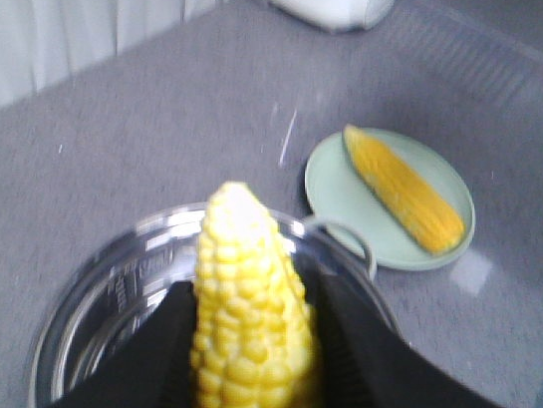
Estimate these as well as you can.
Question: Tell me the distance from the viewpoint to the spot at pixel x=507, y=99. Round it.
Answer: Approx. 0.79 m.

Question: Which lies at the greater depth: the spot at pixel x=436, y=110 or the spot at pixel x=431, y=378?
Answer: The spot at pixel x=436, y=110.

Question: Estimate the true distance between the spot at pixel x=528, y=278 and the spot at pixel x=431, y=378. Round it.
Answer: Approx. 0.56 m.

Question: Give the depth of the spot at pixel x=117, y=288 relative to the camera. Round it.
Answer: Approx. 0.35 m.

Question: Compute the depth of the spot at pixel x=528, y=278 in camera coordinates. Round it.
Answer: Approx. 0.57 m.

